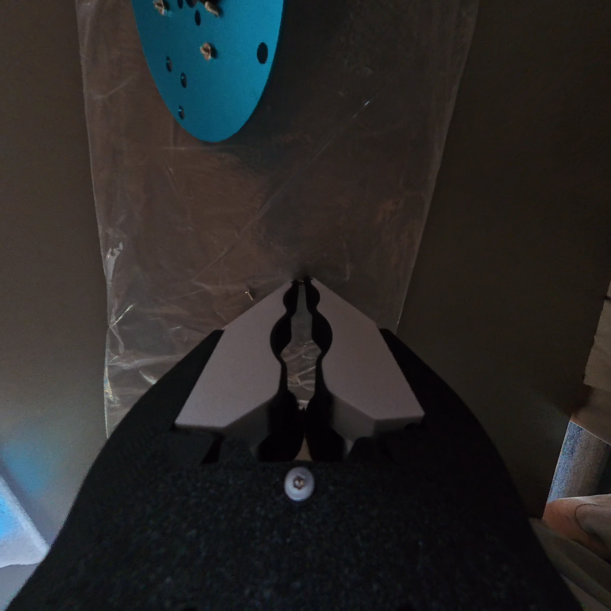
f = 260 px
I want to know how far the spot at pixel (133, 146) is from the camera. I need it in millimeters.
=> 127 millimeters
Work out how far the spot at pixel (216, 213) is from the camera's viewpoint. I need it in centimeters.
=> 14.0 centimeters
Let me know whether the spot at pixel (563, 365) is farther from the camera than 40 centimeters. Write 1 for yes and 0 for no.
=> 0
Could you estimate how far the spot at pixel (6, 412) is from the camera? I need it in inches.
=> 6.7 inches
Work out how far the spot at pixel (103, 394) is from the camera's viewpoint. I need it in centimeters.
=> 17.0 centimeters
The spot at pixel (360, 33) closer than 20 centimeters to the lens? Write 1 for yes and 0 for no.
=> 1
